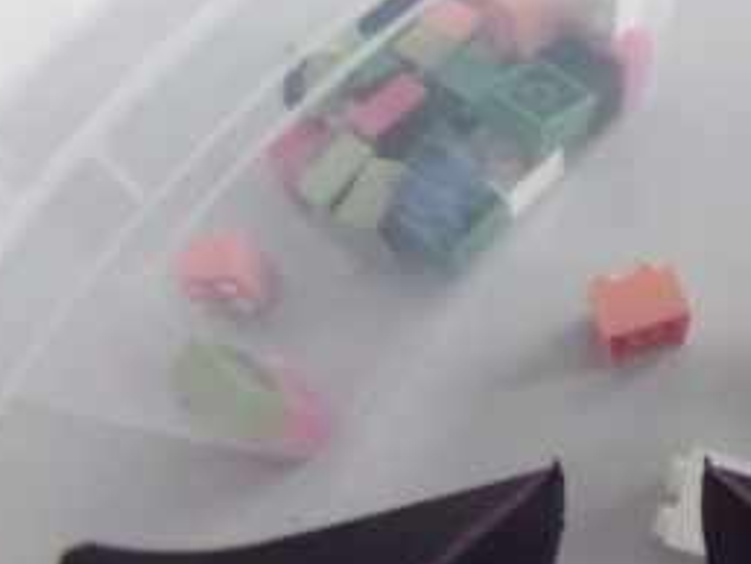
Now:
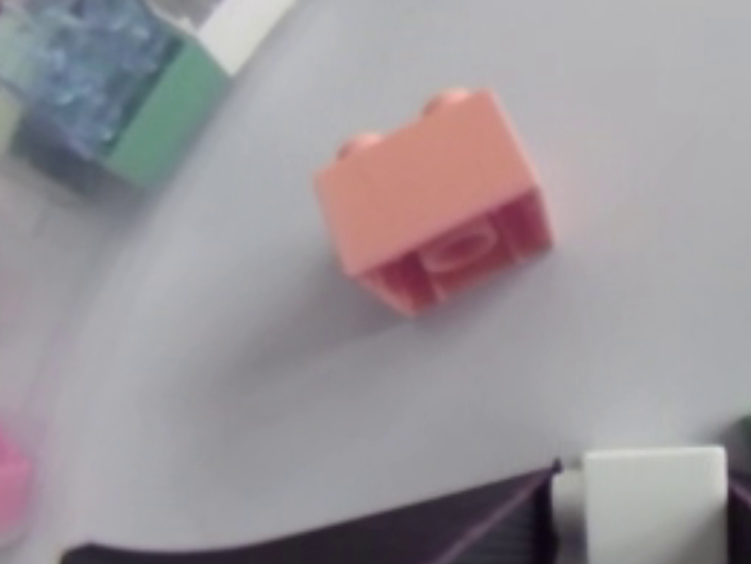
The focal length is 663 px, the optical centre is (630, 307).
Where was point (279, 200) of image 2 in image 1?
[536, 295]
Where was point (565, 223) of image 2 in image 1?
[694, 332]
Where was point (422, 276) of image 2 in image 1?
[623, 347]
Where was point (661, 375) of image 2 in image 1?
[729, 412]
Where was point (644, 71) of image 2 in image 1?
[738, 260]
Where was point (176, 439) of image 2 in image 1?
[454, 412]
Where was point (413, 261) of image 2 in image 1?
[623, 339]
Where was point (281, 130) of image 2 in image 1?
[539, 257]
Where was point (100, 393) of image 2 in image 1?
[399, 380]
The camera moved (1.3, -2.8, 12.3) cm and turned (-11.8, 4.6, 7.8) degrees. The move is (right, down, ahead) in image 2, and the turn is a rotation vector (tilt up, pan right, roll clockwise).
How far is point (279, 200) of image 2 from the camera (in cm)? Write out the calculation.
Match in image 1: (536, 295)
Lens distortion: too large to triangulate
Estimated depth ≈ 12.3 cm
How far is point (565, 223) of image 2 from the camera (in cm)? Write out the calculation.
Match in image 1: (694, 332)
Lens distortion: small
Without the rotation = (694, 332) rotated by (11.8, -4.6, -7.8) degrees = (635, 190)
Shift in x = 635 − 565 = 70 px
Pixels from centre = 635 − 630 = 5 px
Depth = (focal length × move right − pixels from centre × move ahead) ÷ shift = (663 × 1.3 − 5 × 12.3) ÷ 70 = (861.9 − 61.5) ÷ 70 = 800.4 ÷ 70 = 11.4 cm
